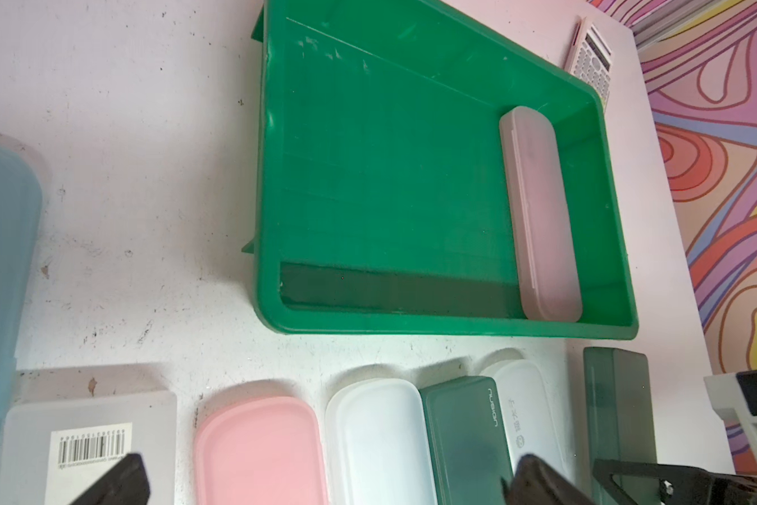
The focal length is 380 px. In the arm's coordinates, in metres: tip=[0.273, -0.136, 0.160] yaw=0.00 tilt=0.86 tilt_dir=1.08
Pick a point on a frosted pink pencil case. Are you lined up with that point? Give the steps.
Frosted pink pencil case: at (260, 473)
Going straight down, the gripper lands at: (211, 418)
Gap right in the image ~ 0.030 m
Gap up in the image ~ -0.030 m
Image right, in the arm's axes = (cos(yaw), sin(yaw)) = (cos(0.00), sin(0.00)) = (1.000, 0.000)
Image up, in the arm's axes = (-sin(yaw), cos(yaw)) = (0.000, 1.000)
Move = gap right * image right + gap up * image up = 0.030 * (1.000, 0.000) + (-0.030) * (0.000, 1.000) = (0.030, -0.030) m
New position = tip + move = (0.273, -0.136) + (0.030, -0.030) = (0.303, -0.166) m
Distance to move = sqrt(0.030**2 + (-0.030)**2) = 0.042 m
Lined up (within 0.02 m)? 0.042 >= 0.02, so no
